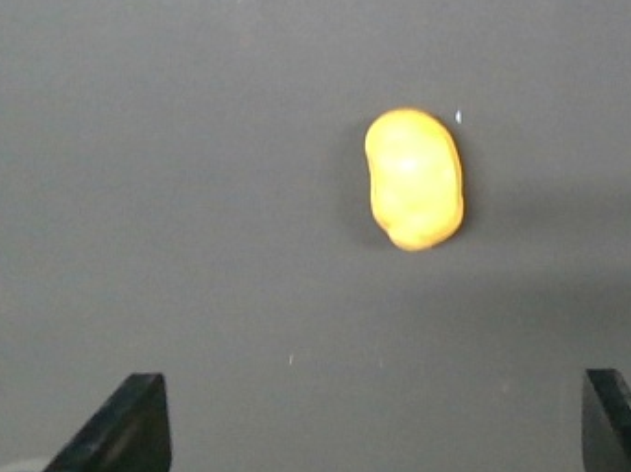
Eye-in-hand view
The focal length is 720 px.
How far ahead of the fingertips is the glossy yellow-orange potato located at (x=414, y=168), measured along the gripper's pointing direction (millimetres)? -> 300
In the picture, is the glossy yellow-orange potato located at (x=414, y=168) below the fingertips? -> no
